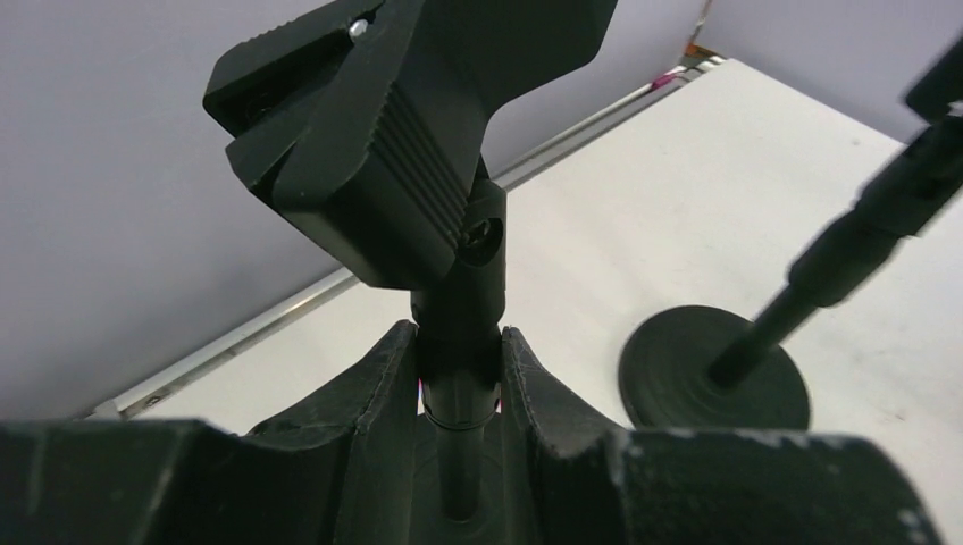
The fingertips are 14.4 cm off the table.
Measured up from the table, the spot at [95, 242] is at 7.6 cm.
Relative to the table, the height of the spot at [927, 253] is 0.0 cm.
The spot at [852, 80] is 2.8 cm above the table.
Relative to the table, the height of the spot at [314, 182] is 23.2 cm.
